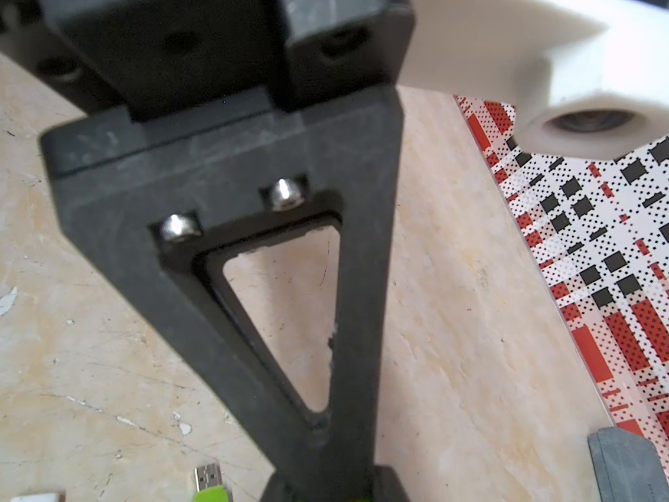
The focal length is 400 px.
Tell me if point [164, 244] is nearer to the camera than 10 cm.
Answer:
yes
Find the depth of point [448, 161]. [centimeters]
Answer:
55.7 cm from the camera.
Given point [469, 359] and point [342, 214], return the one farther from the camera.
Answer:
point [469, 359]
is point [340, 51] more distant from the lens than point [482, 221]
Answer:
no
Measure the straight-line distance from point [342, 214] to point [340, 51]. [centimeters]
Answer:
Estimated: 2.7 cm.
